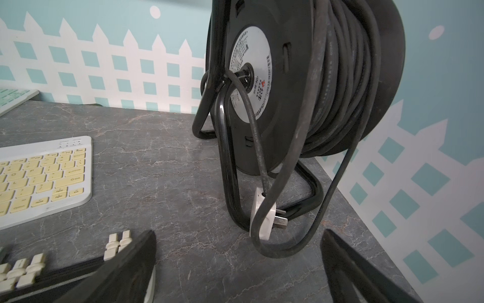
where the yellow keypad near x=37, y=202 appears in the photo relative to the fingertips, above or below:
above
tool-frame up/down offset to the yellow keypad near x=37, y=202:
down by 0.061 metres
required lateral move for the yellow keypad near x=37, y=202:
left
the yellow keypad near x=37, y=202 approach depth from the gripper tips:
0.091 metres
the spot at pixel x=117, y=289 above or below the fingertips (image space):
below
